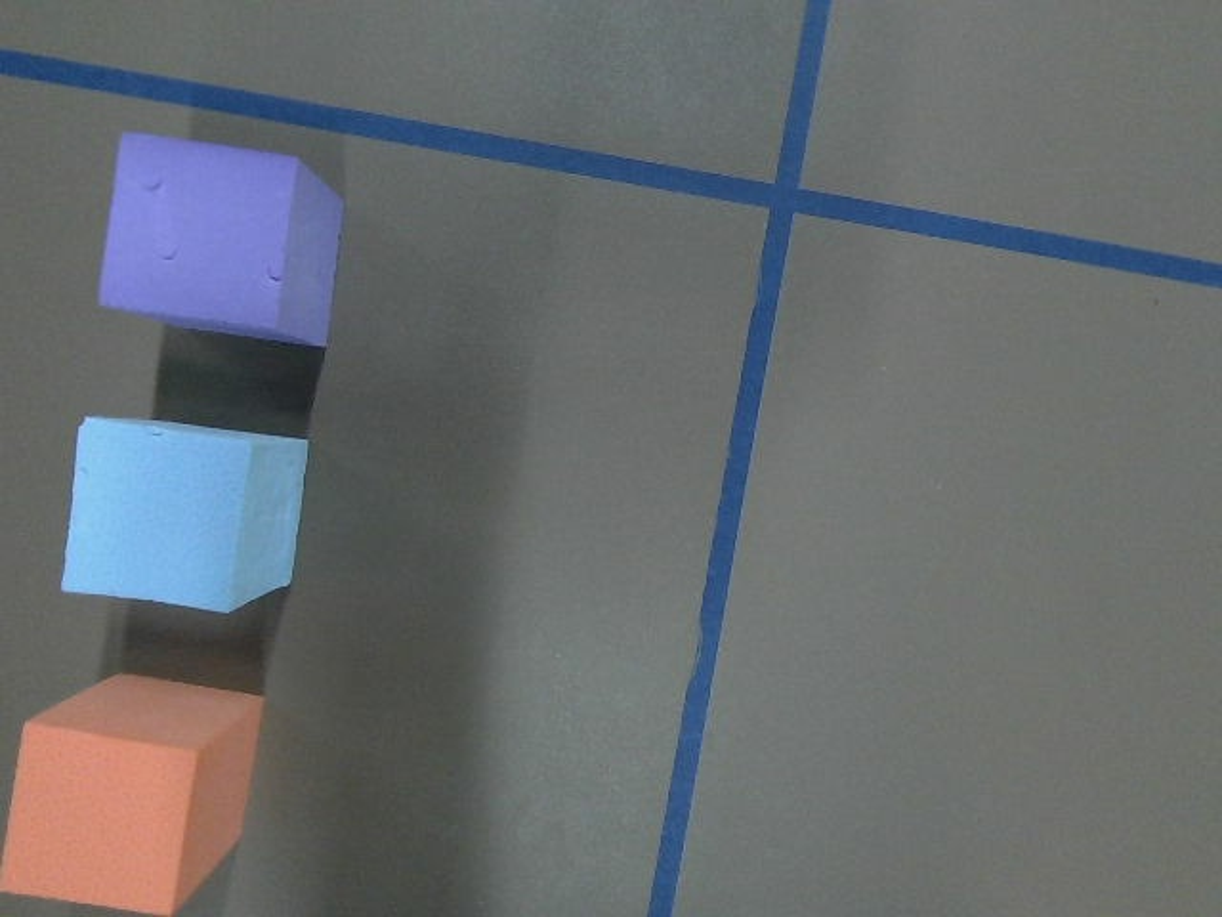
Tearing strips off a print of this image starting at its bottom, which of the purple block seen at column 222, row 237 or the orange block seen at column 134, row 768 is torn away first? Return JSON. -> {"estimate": "the orange block"}
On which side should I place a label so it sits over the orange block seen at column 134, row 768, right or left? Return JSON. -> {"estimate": "left"}
